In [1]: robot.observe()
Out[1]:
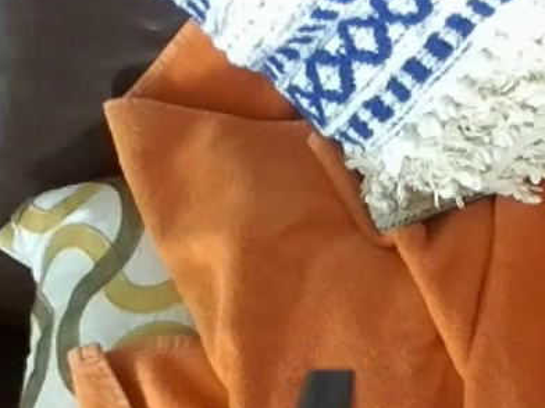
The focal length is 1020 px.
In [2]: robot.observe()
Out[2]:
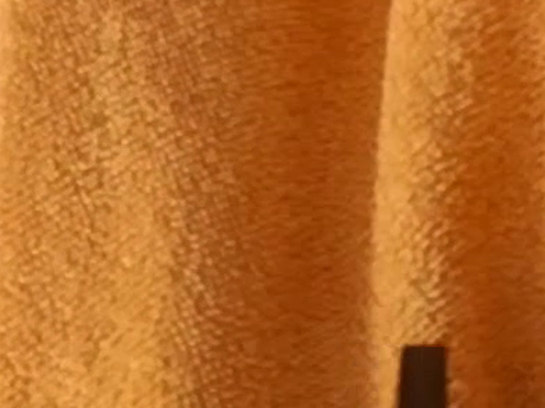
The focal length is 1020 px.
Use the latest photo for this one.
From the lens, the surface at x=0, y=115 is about 20.9 cm away.
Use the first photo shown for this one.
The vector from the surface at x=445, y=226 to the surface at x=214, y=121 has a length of 20.5 cm.
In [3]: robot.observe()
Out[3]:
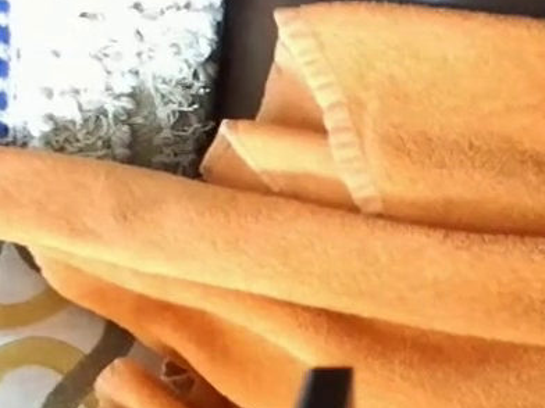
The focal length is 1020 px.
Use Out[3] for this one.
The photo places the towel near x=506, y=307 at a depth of 41.5 cm.
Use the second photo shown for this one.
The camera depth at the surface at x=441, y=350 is 15.5 cm.
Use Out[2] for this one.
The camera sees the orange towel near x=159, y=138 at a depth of 19.9 cm.
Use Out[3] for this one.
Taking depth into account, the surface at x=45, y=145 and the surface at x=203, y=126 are 10.7 cm apart.
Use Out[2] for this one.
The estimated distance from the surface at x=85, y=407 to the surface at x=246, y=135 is 5.9 cm.
